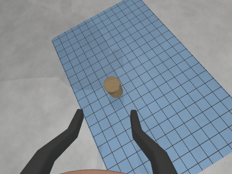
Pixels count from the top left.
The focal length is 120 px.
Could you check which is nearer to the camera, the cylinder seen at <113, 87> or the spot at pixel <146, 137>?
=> the spot at pixel <146, 137>
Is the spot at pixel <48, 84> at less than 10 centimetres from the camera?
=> nope
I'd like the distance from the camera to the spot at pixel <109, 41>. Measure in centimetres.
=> 30.5 centimetres
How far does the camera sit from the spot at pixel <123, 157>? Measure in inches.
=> 9.3 inches
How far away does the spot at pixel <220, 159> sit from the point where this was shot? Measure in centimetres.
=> 21.5 centimetres
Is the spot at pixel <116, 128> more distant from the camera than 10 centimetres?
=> yep
